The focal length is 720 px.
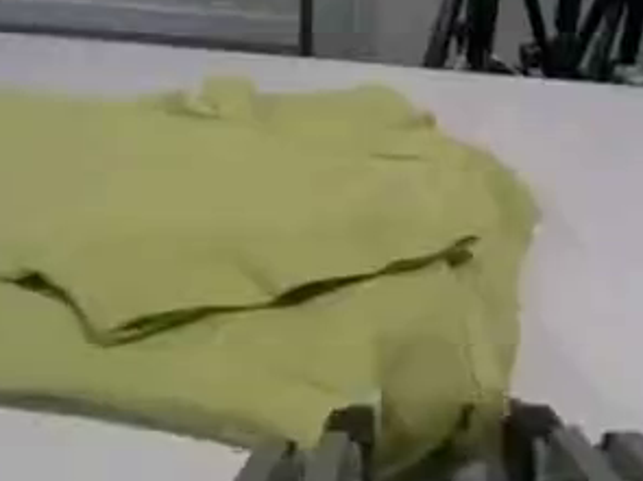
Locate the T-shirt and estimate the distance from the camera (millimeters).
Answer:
(46, 207), 364 millimeters

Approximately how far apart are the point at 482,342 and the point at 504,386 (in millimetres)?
21

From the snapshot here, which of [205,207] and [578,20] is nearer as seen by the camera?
[205,207]

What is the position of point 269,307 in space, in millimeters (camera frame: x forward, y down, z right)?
(289, 27, -20)

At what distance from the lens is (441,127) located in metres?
0.503

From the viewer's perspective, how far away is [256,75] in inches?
23.52

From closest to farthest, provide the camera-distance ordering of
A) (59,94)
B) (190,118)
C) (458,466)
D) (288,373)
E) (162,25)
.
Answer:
(458,466) → (288,373) → (190,118) → (59,94) → (162,25)

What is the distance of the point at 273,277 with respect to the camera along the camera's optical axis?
0.981 ft

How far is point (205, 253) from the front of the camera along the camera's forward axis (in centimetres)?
31.8

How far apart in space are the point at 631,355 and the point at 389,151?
0.213 m

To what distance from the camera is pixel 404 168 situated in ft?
1.288

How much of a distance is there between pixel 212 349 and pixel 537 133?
1.055 feet

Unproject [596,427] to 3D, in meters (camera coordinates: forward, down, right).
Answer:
(0.231, 0.063, 0.093)

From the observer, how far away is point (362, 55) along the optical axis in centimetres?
157.7

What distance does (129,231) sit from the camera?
339mm

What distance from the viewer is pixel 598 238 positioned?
35.4 cm

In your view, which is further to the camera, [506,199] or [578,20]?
[578,20]

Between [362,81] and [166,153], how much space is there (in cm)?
22.7
